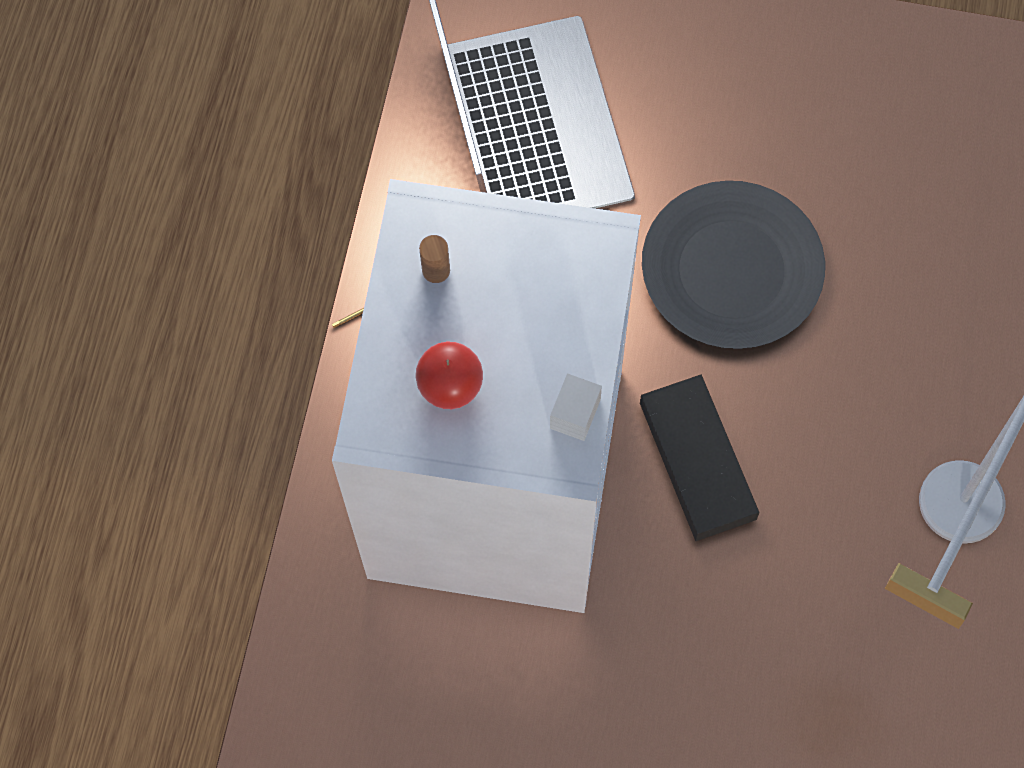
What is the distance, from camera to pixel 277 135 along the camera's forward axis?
11.907 feet

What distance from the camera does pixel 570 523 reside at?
7.066 feet

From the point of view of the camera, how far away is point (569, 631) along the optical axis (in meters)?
2.51

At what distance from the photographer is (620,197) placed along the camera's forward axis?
2.71 meters

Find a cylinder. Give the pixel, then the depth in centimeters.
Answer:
[434, 258], 209.9 centimeters

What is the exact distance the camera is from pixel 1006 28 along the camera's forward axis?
281.3 centimetres

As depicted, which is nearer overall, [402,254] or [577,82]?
[402,254]

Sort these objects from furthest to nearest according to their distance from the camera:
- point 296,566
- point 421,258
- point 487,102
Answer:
point 487,102
point 296,566
point 421,258

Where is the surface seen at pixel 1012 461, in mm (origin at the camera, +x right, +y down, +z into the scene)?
(659, 102, 2585)

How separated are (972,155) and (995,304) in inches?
8.90

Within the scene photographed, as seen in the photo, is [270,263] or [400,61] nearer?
[400,61]

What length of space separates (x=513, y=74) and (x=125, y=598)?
3.837ft

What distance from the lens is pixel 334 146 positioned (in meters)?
3.62

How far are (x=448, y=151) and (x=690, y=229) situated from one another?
1.171 ft

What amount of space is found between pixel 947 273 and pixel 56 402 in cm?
160.2

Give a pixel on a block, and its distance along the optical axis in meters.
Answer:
(575,407), 2.055 meters

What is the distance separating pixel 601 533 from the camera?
2555mm

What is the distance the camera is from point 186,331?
349.4 cm

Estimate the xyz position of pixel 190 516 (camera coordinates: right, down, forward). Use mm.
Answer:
(-552, 228, 3373)
